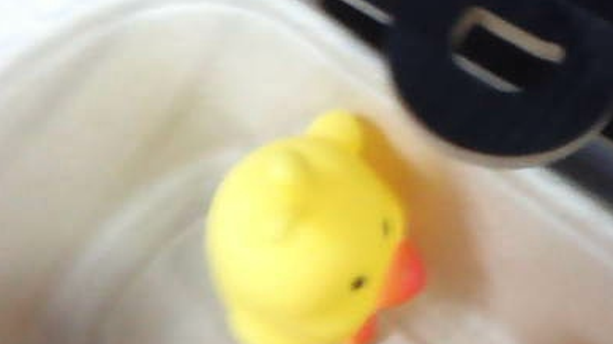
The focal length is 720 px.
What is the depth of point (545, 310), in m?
0.139
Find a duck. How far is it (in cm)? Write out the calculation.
Pixel: (312, 253)
Edges: (210, 277), (404, 210)
Size in the image = √((404 − 210)² + (277 − 210)²) = 205 px
Actual size ≈ 3.8 cm
Depth = focal length × actual size / size in the image = 720 × 3.8 / 205 = 13.3 cm
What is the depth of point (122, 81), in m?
0.155
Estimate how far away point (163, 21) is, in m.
0.147
